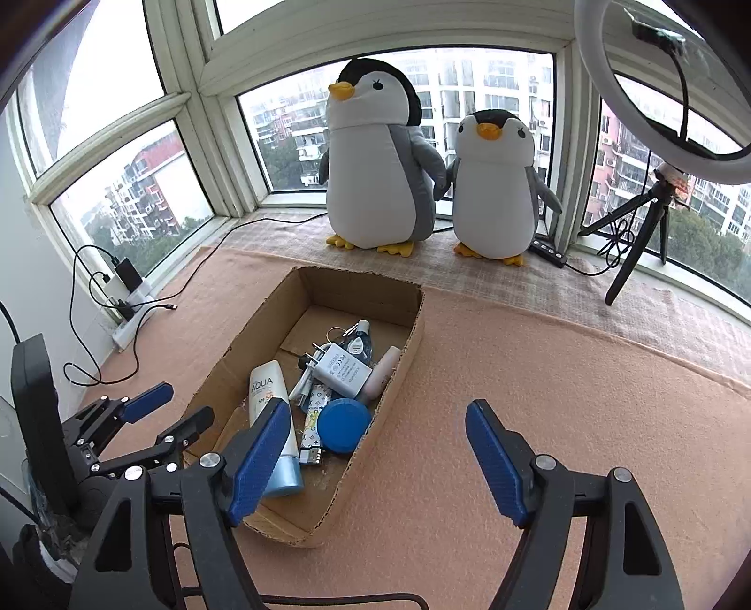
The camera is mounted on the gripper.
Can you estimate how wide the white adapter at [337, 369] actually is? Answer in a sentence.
In reality, the white adapter at [337, 369] is 1.8 in wide.
